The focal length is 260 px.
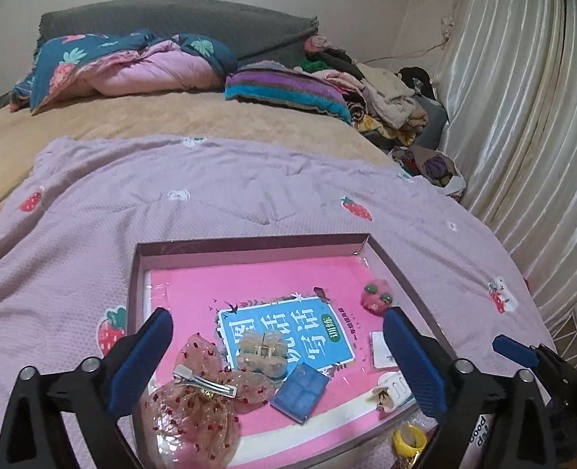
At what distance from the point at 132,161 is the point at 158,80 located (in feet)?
2.46

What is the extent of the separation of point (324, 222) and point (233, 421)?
31.9cm

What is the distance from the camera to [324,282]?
315mm

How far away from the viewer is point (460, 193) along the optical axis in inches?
54.23

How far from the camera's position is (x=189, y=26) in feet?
4.17

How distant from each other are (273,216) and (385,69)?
7.526 ft

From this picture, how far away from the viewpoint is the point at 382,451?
16.4 centimetres

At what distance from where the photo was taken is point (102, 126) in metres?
0.55

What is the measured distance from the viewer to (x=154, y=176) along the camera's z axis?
0.38 m

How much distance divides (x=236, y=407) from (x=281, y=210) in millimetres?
300

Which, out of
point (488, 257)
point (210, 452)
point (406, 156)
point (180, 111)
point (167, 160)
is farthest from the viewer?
point (406, 156)

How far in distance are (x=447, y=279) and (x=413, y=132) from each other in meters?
1.66

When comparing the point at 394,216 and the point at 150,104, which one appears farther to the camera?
the point at 150,104

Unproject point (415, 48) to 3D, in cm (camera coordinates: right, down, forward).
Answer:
(112.5, -161.5, 163.6)

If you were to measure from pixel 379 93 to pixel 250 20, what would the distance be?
1069 mm

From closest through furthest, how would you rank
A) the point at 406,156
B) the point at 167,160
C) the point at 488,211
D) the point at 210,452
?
the point at 210,452
the point at 167,160
the point at 488,211
the point at 406,156

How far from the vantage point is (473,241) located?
0.51m

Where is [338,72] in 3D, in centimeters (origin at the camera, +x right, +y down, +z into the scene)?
(33.7, -104.5, 143.1)

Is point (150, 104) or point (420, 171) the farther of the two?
point (420, 171)

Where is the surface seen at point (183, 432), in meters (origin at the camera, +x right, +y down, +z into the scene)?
(-0.070, 0.135, 0.128)

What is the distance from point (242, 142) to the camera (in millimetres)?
580

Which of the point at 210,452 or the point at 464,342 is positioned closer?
the point at 210,452

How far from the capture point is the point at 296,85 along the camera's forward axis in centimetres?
103.0
